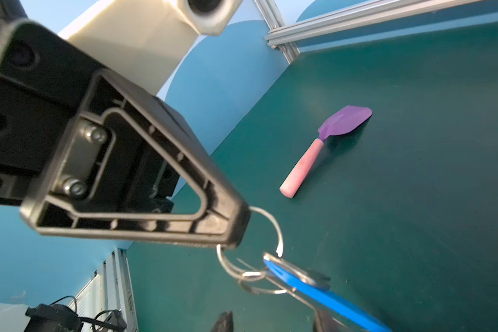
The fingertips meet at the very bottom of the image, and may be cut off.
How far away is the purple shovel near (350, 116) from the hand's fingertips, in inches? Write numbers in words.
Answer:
sixteen inches
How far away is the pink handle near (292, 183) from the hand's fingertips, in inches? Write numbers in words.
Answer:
twelve inches
